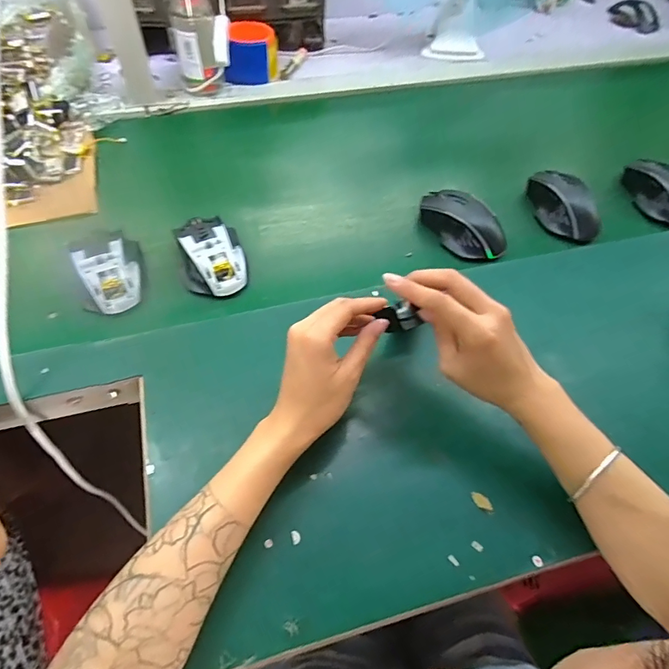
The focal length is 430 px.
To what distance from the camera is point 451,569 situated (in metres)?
0.344

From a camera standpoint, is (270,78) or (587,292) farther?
(270,78)

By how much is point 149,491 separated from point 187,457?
40mm

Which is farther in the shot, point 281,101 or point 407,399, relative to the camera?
point 281,101

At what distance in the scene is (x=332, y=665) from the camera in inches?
17.35

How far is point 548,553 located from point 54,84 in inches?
31.91

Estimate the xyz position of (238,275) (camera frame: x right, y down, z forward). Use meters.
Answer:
(-0.108, -0.065, 0.475)

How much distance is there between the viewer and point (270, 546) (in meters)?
0.342

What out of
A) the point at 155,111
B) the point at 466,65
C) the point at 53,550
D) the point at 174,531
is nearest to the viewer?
the point at 174,531

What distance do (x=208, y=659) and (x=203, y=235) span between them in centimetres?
38.6

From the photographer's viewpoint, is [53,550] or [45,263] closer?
[45,263]

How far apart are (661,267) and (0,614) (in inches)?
33.11

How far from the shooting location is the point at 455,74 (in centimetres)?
81.5

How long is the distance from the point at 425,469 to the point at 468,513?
0.158ft

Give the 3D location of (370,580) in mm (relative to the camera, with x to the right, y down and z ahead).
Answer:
(28, 193, 340)

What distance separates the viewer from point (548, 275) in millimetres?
593

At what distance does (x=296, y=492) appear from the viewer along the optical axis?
0.364m

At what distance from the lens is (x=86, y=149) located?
0.580 meters

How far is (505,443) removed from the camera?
0.390 meters

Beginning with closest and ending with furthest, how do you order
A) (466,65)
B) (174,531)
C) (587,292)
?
1. (174,531)
2. (587,292)
3. (466,65)

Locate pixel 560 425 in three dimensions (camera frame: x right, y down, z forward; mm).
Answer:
(176, 72, 343)

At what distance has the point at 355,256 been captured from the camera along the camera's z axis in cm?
52.1

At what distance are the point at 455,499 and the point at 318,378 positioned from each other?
16.5 cm
